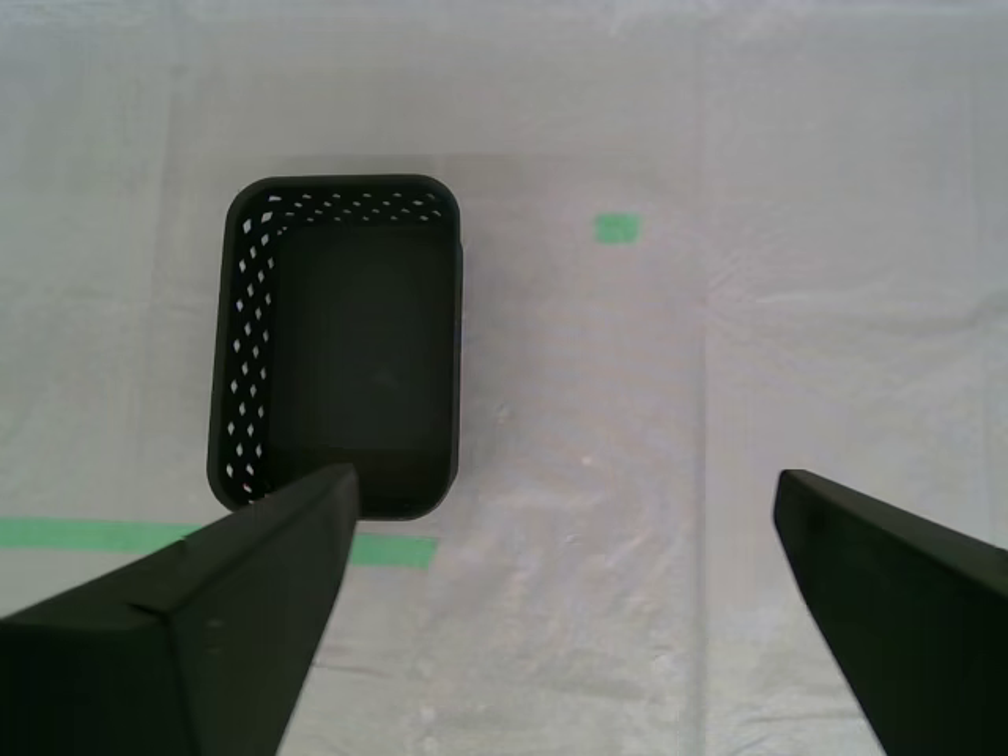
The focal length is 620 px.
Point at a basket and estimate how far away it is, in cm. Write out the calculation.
Pixel: (340, 307)
Endpoints: (216, 343), (458, 349)
Size in the image = sqrt((458 - 216)^2 + (349 - 343)^2) = 242 px
True size ≈ 14.0 cm
Depth = focal length * true size / size in the image = 620 * 14.0 / 242 = 35.9 cm
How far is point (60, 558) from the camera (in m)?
0.390
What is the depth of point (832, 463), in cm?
36.7
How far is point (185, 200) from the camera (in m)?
0.415
